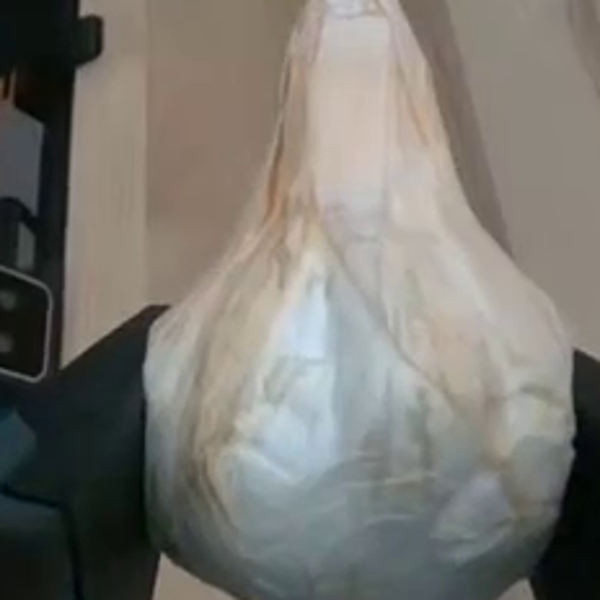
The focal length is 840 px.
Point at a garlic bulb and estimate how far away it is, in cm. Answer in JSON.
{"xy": [358, 456], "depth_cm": 7.2}
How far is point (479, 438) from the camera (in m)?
0.073
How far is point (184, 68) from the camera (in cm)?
37.3
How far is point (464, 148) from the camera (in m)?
0.278
